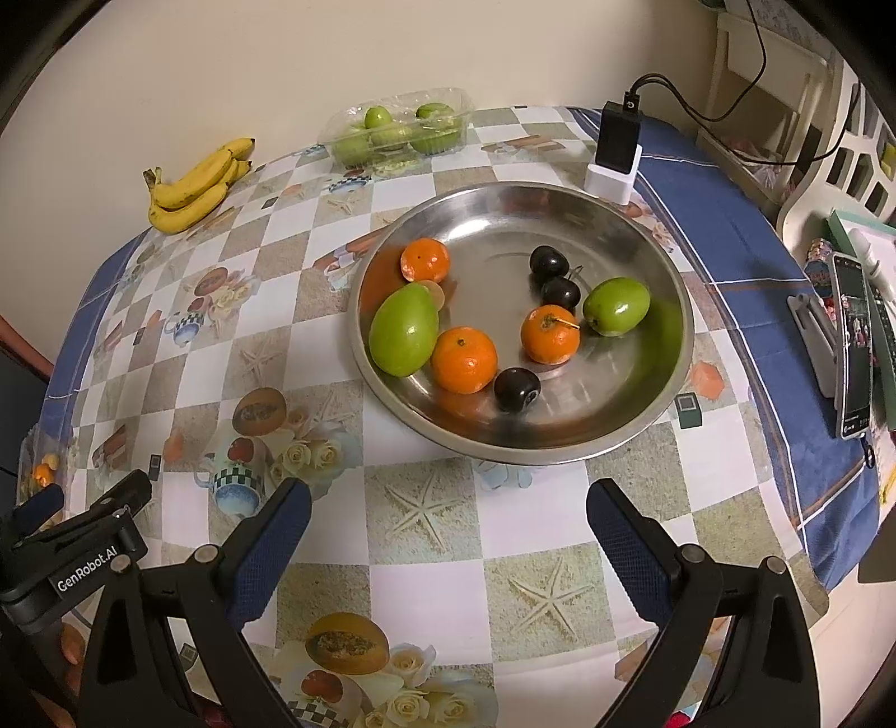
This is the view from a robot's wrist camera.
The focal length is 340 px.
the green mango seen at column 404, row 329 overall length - 6 cm
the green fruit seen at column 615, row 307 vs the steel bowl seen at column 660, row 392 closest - the steel bowl
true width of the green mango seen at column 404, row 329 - 4 cm
